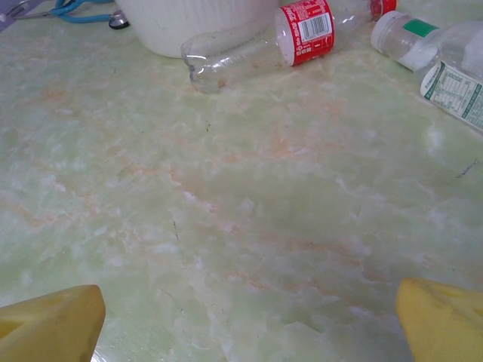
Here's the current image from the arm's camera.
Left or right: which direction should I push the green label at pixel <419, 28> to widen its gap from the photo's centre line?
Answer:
right
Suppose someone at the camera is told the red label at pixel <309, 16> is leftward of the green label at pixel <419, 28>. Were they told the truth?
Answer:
yes
